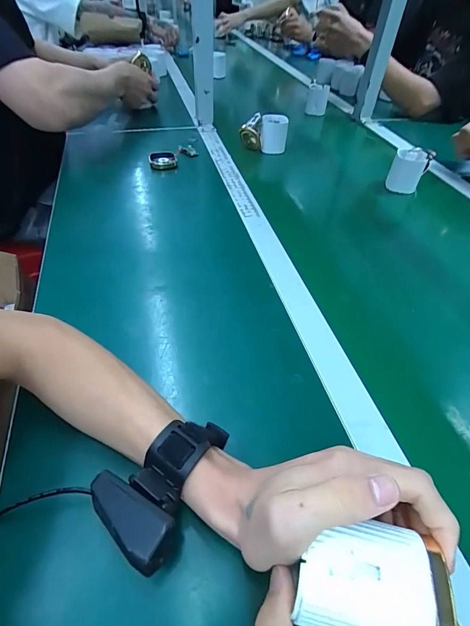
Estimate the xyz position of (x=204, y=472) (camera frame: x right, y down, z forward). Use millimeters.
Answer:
(-21, 109, 231)

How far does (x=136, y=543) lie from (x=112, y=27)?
1.298 m

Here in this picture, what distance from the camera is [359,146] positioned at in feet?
3.081

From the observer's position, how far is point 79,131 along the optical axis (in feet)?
2.454

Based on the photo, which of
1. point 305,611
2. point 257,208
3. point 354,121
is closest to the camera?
point 305,611

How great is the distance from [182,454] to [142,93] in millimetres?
861

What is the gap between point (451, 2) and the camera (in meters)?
0.951

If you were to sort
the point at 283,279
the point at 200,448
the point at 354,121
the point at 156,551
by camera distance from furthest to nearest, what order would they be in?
1. the point at 354,121
2. the point at 283,279
3. the point at 200,448
4. the point at 156,551

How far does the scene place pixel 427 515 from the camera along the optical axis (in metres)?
0.183

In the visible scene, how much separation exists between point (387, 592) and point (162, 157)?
70.2cm

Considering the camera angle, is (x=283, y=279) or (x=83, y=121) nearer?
(x=283, y=279)

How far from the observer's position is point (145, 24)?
1.202 metres

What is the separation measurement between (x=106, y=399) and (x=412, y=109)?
1.058 m

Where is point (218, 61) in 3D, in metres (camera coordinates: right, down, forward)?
(-0.054, -0.814, 1.090)

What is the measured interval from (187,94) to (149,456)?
45.63 inches

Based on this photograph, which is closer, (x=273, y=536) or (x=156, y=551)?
(x=273, y=536)

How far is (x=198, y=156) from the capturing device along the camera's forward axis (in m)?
0.690

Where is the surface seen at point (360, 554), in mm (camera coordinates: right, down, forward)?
(64, 124, 174)

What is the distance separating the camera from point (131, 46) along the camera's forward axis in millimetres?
1039

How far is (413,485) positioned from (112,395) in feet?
0.682

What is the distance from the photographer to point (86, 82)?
59.1 centimetres

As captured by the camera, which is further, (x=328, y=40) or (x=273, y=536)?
(x=328, y=40)

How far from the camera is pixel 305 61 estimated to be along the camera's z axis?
4.634 feet
